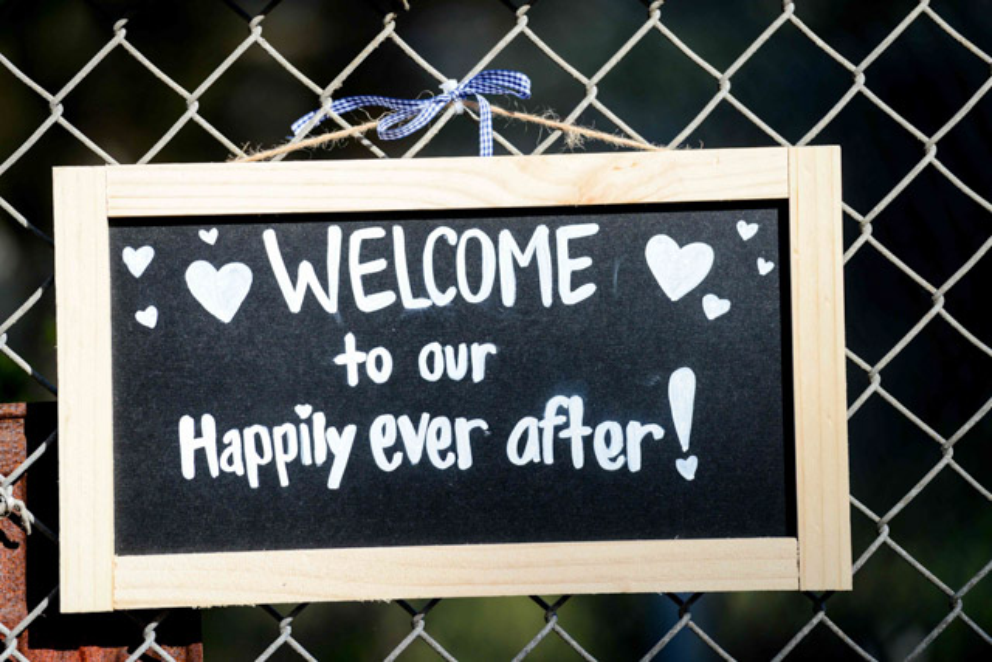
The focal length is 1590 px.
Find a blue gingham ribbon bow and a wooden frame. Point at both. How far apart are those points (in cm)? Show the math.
Blue gingham ribbon bow: pixel (430, 107), depth: about 83.3 cm
Wooden frame: pixel (451, 563), depth: about 80.0 cm
Gap across the image: about 23.5 cm
Depth gap = 83.3 - 80.0 = 3.3 cm
Distance = sqrt(gap across the image^2 + depth gap^2) = sqrt(23.5^2 + 3.3^2) = 23.7 cm
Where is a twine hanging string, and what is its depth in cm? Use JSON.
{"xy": [431, 107], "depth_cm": 83.3}
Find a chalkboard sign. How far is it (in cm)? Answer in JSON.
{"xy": [453, 379], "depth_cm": 80.4}
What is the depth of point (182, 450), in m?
0.798
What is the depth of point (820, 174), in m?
0.805
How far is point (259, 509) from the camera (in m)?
0.800
